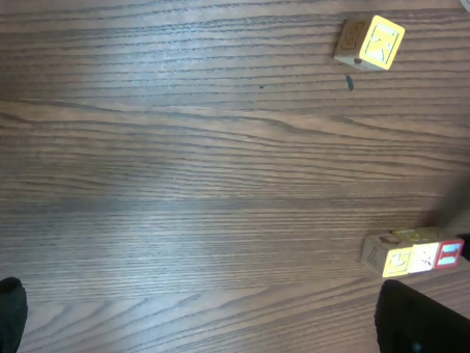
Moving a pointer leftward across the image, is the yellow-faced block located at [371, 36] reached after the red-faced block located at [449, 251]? yes
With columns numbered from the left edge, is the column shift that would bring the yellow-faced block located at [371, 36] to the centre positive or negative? negative
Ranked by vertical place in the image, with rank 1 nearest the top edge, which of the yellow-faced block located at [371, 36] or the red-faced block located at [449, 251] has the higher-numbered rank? the red-faced block
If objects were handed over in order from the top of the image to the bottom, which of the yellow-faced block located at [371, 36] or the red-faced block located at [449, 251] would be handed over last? the red-faced block
